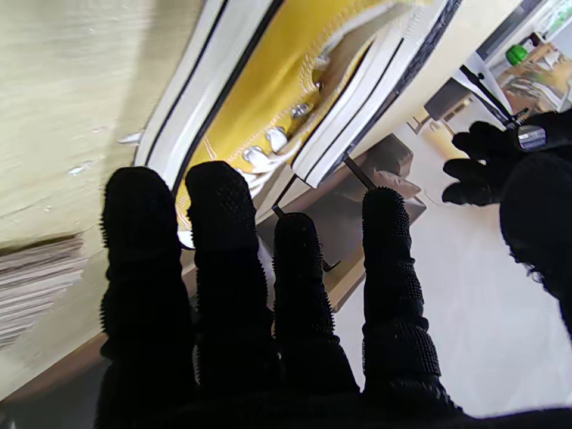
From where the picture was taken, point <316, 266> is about 0.114 m away.
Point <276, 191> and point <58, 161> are 0.361 m apart.
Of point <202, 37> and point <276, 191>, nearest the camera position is point <202, 37>.
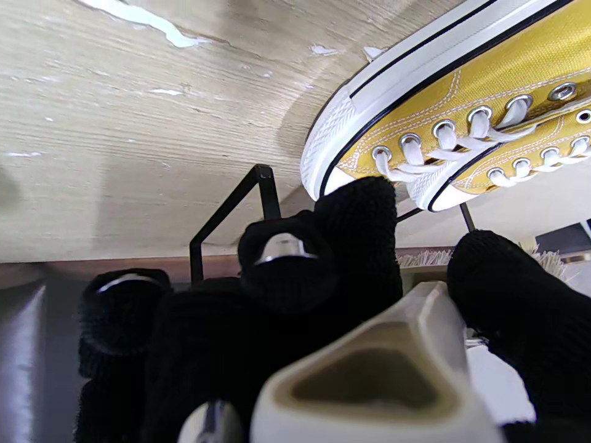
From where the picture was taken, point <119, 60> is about 0.153 m away.
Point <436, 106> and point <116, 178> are 0.218 m apart.
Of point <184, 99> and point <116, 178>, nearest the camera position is point <184, 99>.
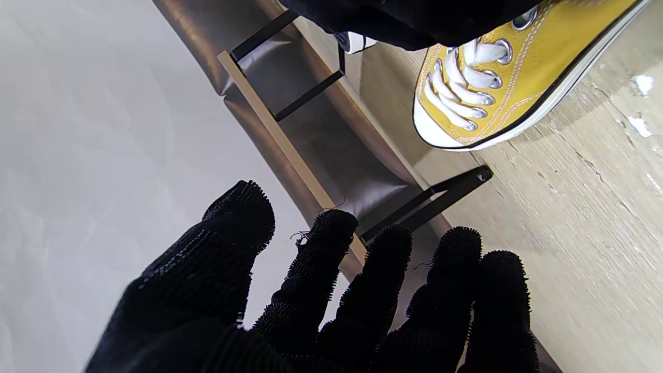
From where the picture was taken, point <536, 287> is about 0.346 m away.
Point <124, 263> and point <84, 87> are 0.386 m apart.
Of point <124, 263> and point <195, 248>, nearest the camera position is point <195, 248>.
